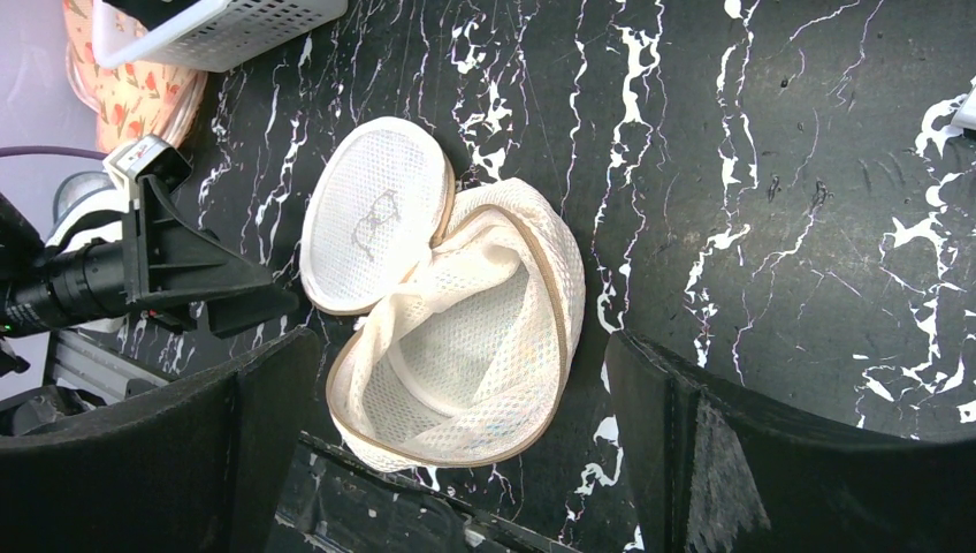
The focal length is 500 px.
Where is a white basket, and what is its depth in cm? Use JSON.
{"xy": [221, 31], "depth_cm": 42.6}
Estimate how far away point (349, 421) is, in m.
0.259
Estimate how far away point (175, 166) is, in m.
0.427
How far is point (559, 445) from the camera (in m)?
0.315
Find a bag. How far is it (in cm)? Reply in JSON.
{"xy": [449, 375], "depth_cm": 34.5}
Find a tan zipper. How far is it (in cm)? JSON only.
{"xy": [519, 225], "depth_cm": 24.1}
